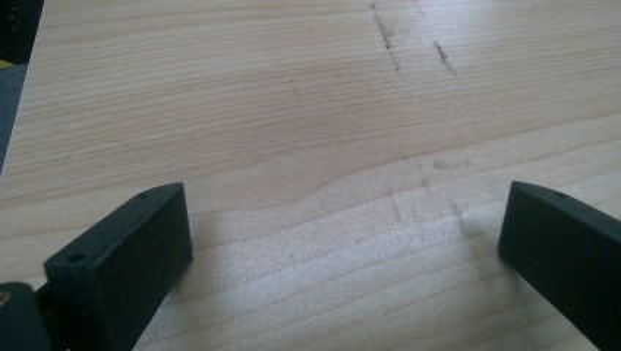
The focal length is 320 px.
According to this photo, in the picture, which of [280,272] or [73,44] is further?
[73,44]

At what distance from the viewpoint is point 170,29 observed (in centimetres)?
14.1

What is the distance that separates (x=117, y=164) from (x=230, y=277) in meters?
0.058

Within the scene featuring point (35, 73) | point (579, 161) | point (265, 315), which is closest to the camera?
point (265, 315)

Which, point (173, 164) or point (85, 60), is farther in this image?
point (85, 60)

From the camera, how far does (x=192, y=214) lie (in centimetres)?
10.2

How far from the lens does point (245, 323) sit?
0.088 meters

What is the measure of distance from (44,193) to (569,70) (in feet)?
0.661

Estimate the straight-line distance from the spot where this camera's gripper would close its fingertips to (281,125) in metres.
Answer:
0.033

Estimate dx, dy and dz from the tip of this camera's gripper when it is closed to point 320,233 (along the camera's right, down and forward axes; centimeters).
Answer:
(-0.7, 1.1, -1.4)

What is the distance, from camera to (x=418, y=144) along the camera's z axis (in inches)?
4.47

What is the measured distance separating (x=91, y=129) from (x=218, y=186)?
5.6cm

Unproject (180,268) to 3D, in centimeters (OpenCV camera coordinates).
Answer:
(-3.5, 2.5, 8.5)

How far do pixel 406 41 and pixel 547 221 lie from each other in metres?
0.095

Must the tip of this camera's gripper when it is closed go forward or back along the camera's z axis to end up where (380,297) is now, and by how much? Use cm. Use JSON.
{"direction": "back", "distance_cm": 2.3}

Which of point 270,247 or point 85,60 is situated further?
point 85,60

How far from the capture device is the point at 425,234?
99 mm

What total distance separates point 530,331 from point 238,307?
81mm

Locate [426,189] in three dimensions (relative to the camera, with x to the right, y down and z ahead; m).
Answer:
(0.038, 0.005, 0.106)

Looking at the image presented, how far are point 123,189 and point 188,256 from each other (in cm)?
3.6

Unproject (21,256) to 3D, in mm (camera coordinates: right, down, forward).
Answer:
(-89, 25, 97)

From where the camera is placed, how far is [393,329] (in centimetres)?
8.7

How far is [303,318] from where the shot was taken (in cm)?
8.8

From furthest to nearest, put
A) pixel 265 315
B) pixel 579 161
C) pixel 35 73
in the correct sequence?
pixel 35 73, pixel 579 161, pixel 265 315

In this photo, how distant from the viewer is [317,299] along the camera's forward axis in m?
0.091

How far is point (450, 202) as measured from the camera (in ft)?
0.339

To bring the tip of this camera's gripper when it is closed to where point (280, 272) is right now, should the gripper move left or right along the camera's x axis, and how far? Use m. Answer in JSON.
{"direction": "left", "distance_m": 0.019}
